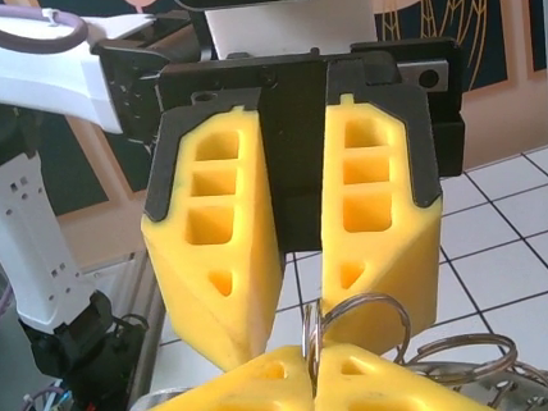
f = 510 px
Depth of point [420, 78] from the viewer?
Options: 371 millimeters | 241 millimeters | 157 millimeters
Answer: 157 millimeters
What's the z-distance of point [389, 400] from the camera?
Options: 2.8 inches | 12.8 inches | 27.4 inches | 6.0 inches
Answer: 2.8 inches
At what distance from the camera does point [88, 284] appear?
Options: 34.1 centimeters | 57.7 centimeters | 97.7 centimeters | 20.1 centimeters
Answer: 57.7 centimeters
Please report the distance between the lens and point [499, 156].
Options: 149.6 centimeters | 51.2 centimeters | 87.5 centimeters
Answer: 87.5 centimeters
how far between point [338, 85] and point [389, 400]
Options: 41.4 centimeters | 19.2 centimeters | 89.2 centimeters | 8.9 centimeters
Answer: 8.9 centimeters
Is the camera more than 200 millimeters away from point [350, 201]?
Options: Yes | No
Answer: No
